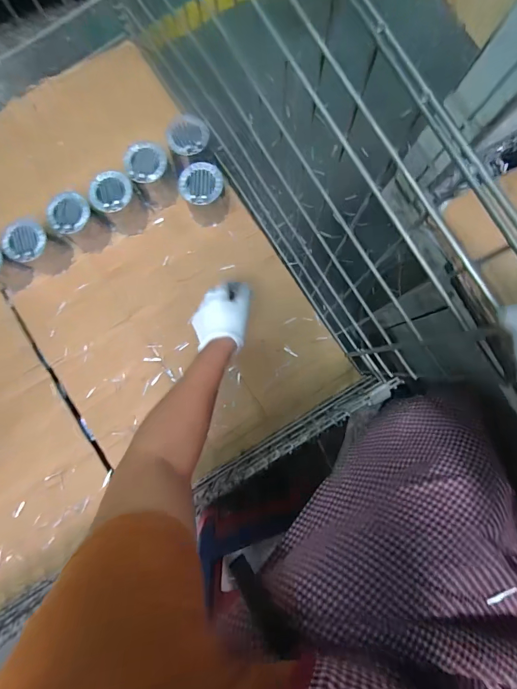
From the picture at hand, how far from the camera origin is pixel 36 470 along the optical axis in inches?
32.35

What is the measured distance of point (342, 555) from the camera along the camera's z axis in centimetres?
42.9

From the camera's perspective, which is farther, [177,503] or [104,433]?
[104,433]

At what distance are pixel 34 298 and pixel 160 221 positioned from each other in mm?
330

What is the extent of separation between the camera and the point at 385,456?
55.2cm

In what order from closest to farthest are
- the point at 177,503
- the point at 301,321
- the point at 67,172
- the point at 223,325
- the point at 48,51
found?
the point at 177,503, the point at 223,325, the point at 301,321, the point at 67,172, the point at 48,51

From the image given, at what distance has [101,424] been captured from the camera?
2.717 ft

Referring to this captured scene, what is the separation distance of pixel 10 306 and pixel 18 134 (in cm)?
39.8

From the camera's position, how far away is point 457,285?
316 mm

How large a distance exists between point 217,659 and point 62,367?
2.488 ft

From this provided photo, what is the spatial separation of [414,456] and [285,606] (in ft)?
0.837

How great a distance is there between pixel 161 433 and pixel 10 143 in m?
0.858

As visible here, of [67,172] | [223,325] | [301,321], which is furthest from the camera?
[67,172]

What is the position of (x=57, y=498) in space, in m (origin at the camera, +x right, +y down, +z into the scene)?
(-0.444, 0.340, 0.815)

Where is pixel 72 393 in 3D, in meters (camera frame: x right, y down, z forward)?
(-0.420, 0.109, 0.829)

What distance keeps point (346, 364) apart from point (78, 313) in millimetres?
609

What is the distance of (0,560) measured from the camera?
2.637 ft

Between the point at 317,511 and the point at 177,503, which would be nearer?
the point at 177,503

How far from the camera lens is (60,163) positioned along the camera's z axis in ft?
3.000

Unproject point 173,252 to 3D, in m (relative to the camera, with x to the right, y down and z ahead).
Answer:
(-0.195, -0.211, 0.843)

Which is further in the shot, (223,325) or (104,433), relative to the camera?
(104,433)

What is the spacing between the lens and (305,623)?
0.382m

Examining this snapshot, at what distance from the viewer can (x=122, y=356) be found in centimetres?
84.4
